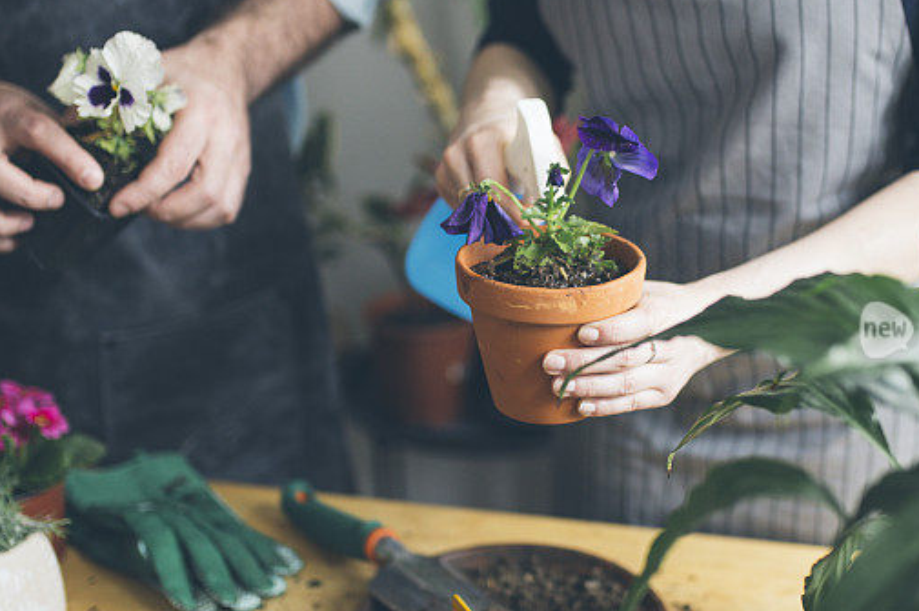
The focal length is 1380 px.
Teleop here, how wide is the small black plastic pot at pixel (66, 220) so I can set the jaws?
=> 92 millimetres.
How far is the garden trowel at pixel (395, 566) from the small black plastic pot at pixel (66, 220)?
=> 396 millimetres.
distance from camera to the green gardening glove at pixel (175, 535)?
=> 1081 millimetres.
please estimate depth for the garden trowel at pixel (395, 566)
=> 1044 millimetres.
